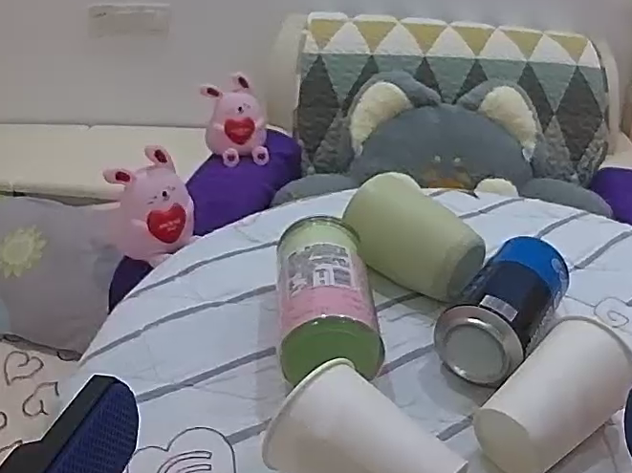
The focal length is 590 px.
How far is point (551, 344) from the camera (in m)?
0.334
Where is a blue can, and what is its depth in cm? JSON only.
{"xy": [498, 316], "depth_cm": 36.2}
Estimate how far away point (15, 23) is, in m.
1.431
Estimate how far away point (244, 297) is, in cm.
46.2
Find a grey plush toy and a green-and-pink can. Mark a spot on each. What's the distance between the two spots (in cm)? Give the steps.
Grey plush toy: at (483, 139), depth ≈ 109.4 cm
Green-and-pink can: at (329, 316), depth ≈ 34.5 cm
Difference in the image plane ≈ 30.2 cm
Depth difference = 109.4 − 34.5 = 74.9 cm
Total distance = √(difference in the image plane² + depth difference²) = √(30.2² + 74.9²) = 80.8 cm
